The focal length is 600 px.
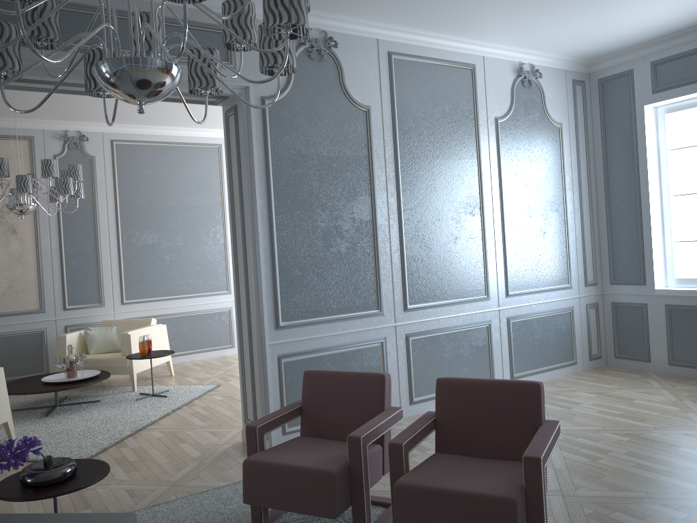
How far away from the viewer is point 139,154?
22.6ft

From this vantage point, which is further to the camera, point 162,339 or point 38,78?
point 162,339

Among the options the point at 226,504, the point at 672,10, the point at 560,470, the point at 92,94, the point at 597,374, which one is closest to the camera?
the point at 92,94

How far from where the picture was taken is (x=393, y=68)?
427cm

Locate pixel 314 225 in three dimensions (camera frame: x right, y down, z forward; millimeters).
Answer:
(-222, -163, 3894)

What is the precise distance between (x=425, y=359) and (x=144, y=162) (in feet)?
13.9

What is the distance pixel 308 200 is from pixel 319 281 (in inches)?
20.8

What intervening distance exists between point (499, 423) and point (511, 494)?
0.48 meters

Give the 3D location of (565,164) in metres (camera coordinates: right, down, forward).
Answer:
(1.90, -0.75, 5.27)

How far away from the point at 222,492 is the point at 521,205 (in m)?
3.21

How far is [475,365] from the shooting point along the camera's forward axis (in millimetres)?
4623

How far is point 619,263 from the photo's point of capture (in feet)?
17.5

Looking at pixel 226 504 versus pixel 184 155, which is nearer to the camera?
pixel 226 504

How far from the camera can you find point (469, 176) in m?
4.65

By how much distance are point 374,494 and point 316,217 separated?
173 centimetres

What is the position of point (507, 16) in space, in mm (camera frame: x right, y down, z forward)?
(1097, -1621, 4165)

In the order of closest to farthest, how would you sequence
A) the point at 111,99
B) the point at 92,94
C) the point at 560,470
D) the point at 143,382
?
the point at 92,94 → the point at 560,470 → the point at 111,99 → the point at 143,382

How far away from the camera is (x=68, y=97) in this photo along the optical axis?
5507mm

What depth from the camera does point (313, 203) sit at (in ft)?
12.8

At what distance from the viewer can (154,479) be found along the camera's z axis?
336 centimetres

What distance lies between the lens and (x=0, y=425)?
469 cm

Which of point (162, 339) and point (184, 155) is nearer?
point (162, 339)

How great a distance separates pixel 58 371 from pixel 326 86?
12.8 feet
